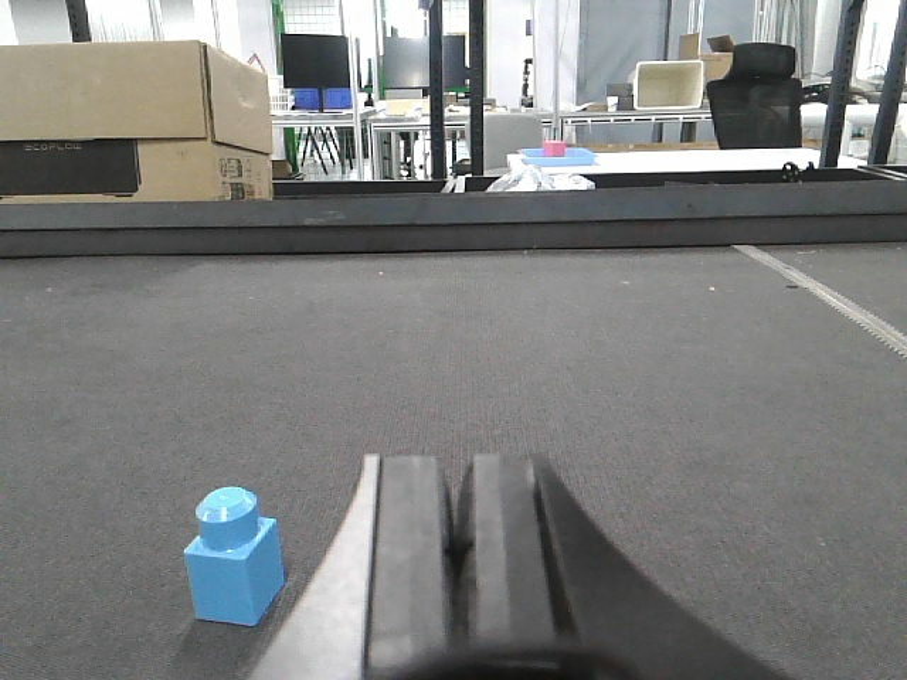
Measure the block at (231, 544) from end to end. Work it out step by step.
Real span ≈ 6.3 cm
Edge pixels: (225, 488), (241, 626)
Apparent span = √((241 - 225)² + (626 - 488)²) = 139 px
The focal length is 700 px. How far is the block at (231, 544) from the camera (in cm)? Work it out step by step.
Depth = focal length × real span / apparent span = 700 × 6.3 / 139 = 31.7 cm
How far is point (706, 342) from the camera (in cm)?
63.9
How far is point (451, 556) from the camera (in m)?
0.09
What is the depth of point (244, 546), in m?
0.33
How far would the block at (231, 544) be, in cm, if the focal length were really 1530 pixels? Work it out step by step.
Depth = focal length × real span / apparent span = 1530 × 6.3 / 139 = 69.3 cm
